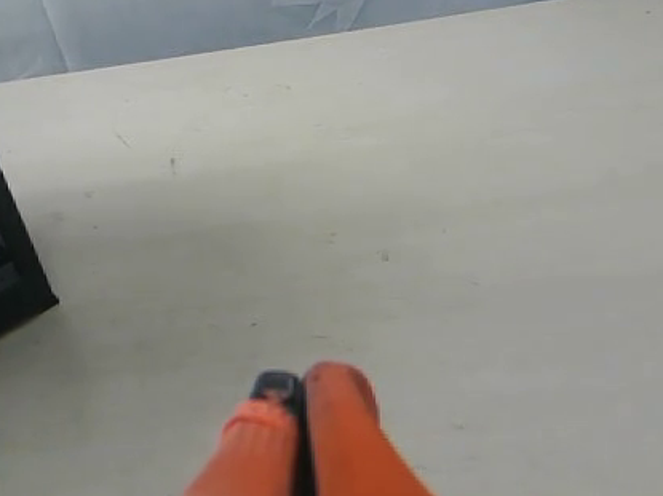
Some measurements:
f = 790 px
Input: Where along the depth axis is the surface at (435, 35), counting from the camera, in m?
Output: 0.62 m.
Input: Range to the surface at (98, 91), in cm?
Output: 62 cm.
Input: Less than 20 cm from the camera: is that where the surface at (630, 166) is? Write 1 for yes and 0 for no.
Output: 0
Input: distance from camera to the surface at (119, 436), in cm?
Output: 34 cm.
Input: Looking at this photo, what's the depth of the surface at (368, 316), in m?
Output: 0.38 m.
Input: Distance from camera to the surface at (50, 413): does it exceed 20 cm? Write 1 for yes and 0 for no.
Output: 1
